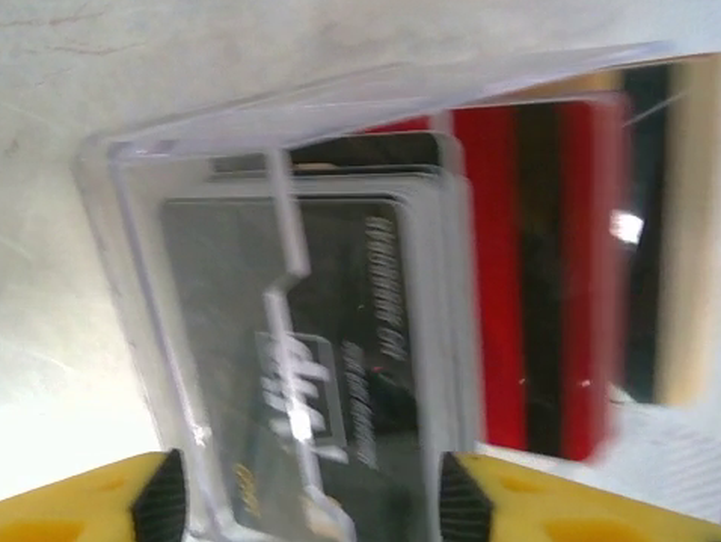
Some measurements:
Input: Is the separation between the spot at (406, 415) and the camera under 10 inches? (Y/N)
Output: Y
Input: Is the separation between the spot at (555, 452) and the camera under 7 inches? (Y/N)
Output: Y
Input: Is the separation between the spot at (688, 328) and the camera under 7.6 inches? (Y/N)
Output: Y
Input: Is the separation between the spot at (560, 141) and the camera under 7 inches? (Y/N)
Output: Y
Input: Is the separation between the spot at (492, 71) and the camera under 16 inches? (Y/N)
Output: Y
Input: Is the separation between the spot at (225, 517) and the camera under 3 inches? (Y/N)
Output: N
